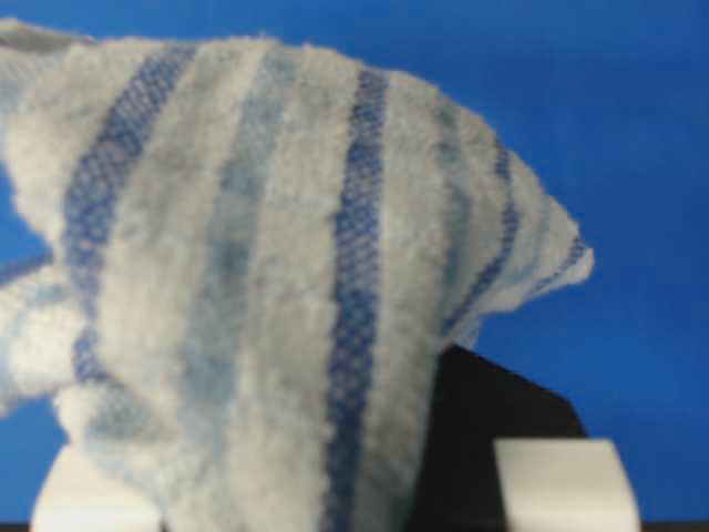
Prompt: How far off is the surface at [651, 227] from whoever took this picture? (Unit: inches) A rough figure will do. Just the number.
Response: 13

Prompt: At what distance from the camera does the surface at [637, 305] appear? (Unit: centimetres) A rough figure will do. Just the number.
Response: 32

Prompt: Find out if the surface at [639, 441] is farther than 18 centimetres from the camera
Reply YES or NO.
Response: YES

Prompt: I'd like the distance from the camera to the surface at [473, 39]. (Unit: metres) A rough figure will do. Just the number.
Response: 0.36

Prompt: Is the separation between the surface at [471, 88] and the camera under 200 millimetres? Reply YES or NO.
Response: NO

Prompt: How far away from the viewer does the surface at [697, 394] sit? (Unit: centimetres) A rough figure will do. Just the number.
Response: 31

